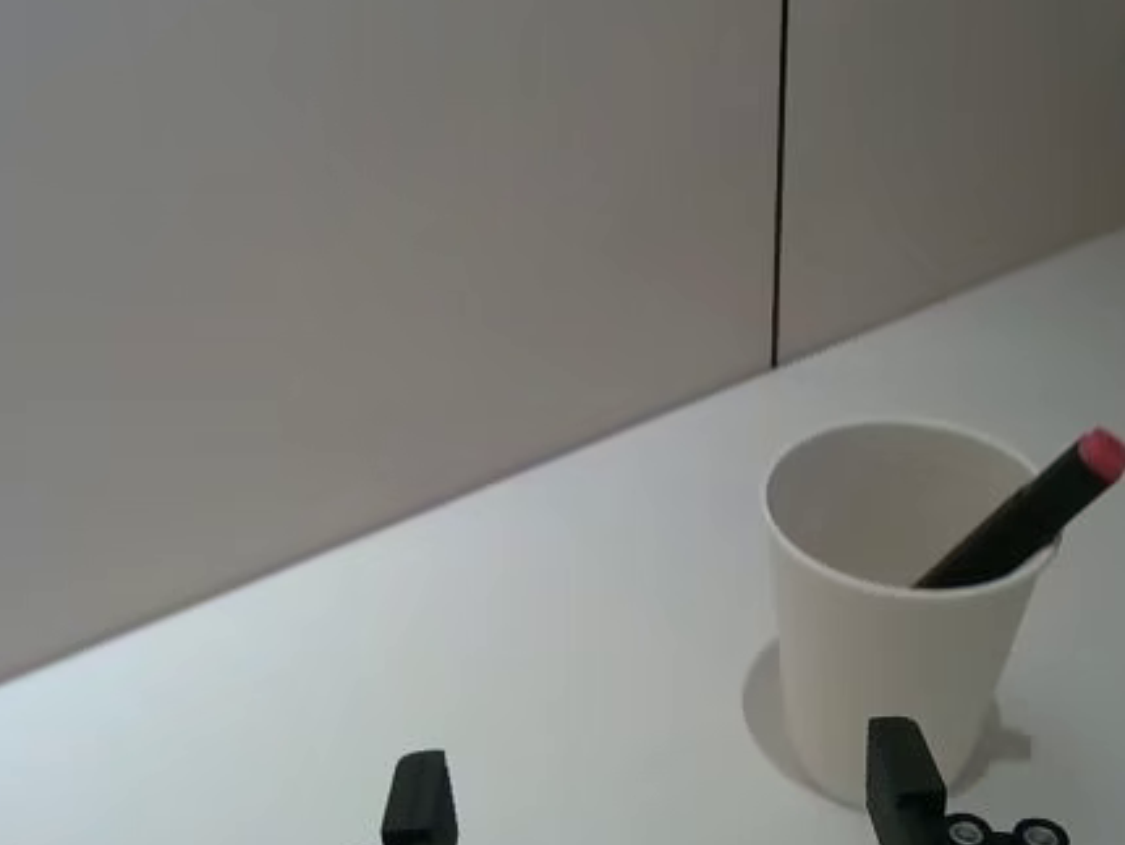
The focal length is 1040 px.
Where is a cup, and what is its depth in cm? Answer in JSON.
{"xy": [869, 500], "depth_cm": 35.1}
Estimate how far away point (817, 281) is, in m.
0.59
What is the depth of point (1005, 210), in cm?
65.4
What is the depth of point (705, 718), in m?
0.39
